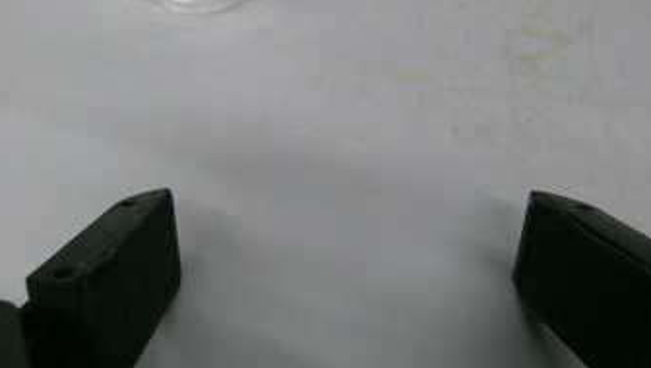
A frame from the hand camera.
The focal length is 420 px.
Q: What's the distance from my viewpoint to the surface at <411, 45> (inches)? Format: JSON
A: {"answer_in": 5.5}
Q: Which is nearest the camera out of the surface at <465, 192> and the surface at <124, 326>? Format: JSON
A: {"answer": "surface at <124, 326>"}
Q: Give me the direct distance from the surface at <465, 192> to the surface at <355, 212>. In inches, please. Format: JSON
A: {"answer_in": 1.2}
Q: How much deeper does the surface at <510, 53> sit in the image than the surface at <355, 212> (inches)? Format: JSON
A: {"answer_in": 1.2}
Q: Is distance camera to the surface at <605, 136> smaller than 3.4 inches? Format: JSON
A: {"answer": false}
